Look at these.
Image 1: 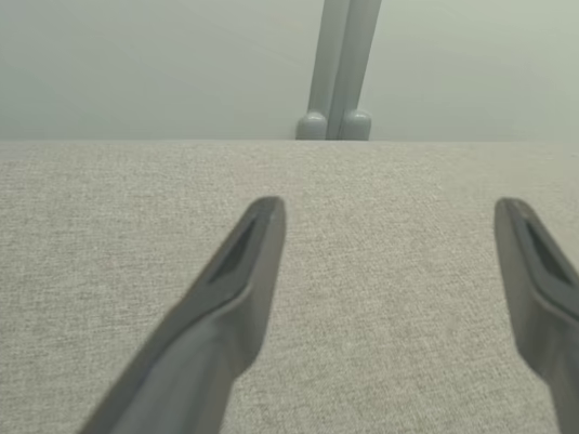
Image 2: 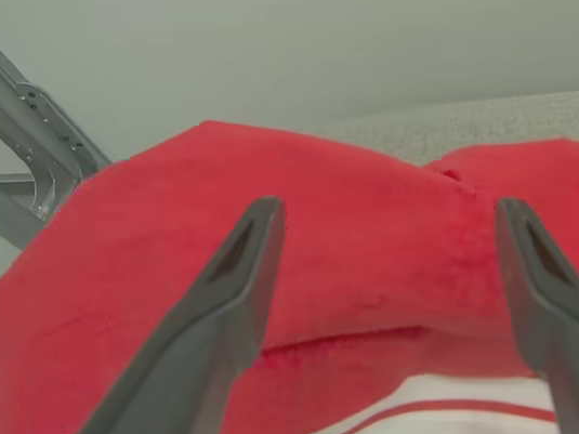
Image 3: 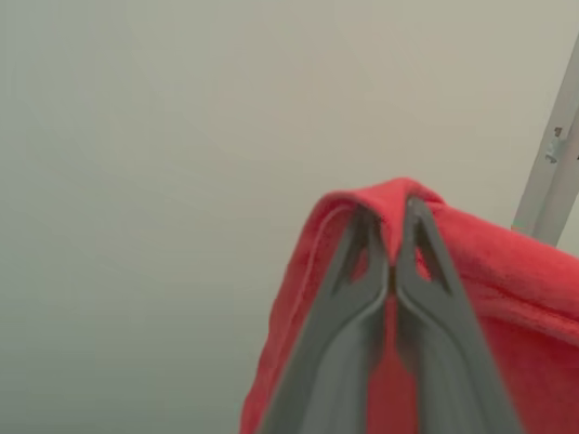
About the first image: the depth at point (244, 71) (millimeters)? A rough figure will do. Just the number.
626
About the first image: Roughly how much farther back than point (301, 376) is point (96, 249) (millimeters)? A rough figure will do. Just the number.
45
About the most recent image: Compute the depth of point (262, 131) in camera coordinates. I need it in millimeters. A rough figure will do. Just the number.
457
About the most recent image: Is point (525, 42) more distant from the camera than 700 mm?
no
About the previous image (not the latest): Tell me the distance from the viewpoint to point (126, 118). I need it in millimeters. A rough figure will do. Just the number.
704
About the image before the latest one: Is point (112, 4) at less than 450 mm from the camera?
no
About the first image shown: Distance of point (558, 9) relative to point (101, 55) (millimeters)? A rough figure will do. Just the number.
584
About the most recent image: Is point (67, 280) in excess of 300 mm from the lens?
yes
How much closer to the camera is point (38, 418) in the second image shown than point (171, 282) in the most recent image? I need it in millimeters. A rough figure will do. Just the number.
308
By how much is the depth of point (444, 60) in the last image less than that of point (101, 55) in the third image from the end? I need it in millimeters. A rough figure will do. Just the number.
139
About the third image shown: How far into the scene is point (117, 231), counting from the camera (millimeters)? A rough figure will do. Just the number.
487
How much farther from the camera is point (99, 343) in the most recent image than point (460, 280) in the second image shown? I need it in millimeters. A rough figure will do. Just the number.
411
